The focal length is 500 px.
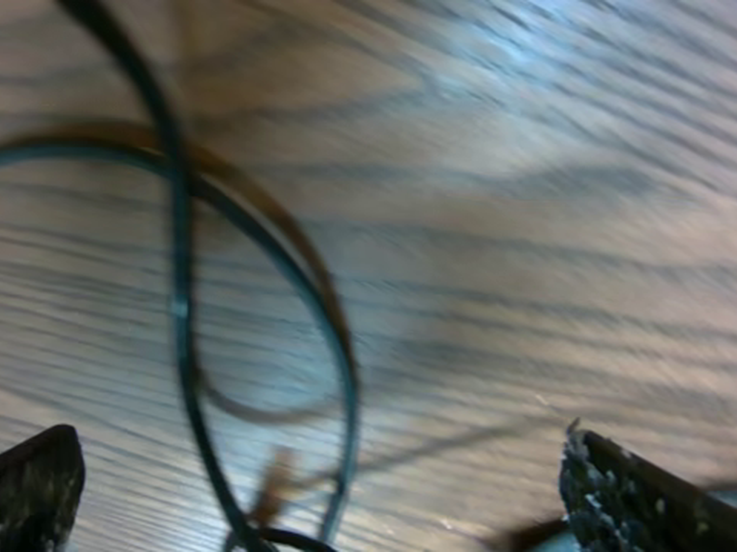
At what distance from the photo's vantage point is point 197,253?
0.124 m

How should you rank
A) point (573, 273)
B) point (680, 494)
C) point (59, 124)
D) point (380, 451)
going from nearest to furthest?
point (680, 494), point (59, 124), point (573, 273), point (380, 451)

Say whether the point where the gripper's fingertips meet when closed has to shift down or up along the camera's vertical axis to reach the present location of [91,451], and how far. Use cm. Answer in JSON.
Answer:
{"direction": "down", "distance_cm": 2.3}

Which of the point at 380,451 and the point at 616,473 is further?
the point at 380,451

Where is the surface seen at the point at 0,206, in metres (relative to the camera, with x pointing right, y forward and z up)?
(-0.092, 0.117, 0.018)

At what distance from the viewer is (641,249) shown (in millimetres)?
129

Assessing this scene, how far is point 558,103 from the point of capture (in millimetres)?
113

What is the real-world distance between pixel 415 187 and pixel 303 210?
27 millimetres

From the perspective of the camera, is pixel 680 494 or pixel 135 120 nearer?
pixel 680 494

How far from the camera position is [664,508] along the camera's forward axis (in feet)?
0.231

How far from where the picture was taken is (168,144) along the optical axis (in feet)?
0.367

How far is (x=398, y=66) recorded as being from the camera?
10.8cm

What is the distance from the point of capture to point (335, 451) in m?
0.155

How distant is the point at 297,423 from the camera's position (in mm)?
150

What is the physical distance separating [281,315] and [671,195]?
0.099m

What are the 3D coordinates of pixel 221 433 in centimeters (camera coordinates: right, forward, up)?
(-4.5, 15.0, -4.9)

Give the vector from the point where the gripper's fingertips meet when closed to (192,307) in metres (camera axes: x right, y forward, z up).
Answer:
(-0.038, 0.036, 0.026)

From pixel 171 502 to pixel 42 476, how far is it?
0.322 feet

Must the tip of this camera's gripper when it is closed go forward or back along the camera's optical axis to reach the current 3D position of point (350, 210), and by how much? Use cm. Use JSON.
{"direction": "forward", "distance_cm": 2.7}

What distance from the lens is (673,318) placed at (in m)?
0.138

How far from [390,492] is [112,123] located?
0.136 m

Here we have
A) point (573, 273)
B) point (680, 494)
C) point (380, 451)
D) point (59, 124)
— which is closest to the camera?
point (680, 494)

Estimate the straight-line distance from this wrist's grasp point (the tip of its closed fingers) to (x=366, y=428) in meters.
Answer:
0.058

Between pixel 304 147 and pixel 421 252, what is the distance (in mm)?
39

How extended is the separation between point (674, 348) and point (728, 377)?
0.064ft

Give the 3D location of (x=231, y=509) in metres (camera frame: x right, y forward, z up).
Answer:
(-0.041, 0.145, -0.070)

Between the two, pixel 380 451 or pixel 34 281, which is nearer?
pixel 34 281
